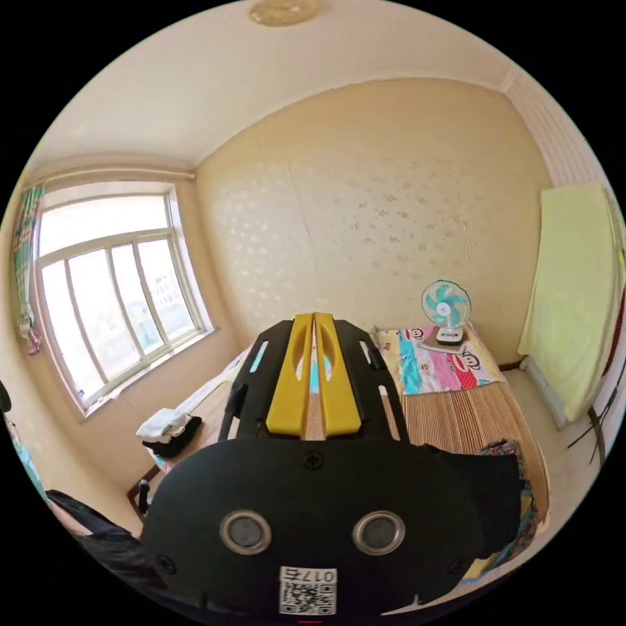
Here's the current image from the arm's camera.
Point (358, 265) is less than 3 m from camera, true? yes
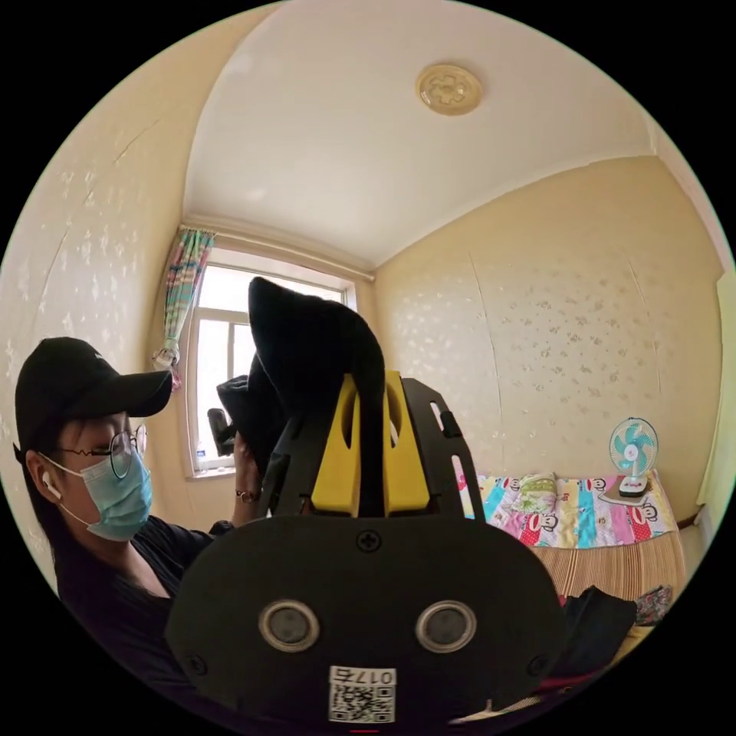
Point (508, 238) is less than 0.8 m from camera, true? no
